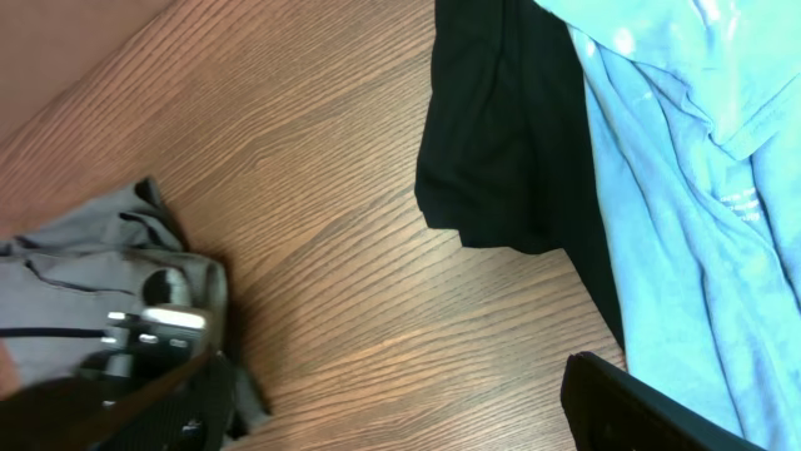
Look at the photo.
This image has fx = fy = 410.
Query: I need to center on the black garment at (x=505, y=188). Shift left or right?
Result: Right
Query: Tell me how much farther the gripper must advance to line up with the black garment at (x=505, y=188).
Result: 22.1 cm
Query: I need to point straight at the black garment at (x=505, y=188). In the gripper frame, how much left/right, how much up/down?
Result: Right 8.1 cm, down 3.3 cm
